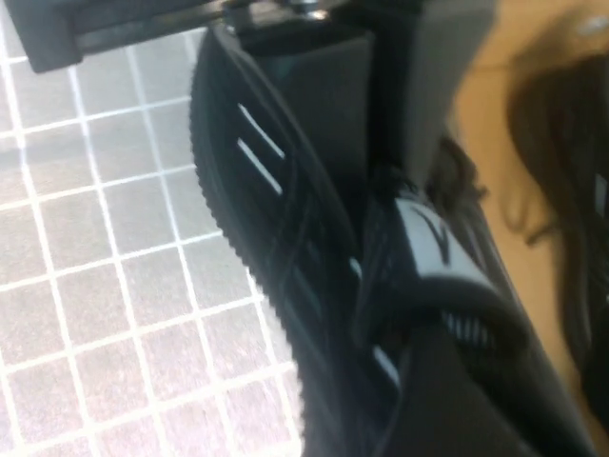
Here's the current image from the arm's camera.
Prompt: Distance, the surface at (200, 286) to the surface at (514, 168) (millimeters)? Format: JSON
Response: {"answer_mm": 240}

Prompt: depth of the surface at (177, 342)
Report lengths in millimeters. Format: JSON
Response: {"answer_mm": 359}

Prompt: How far into the scene is the surface at (128, 57), counting from the camera (millimeters)? Format: JSON
Response: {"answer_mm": 384}

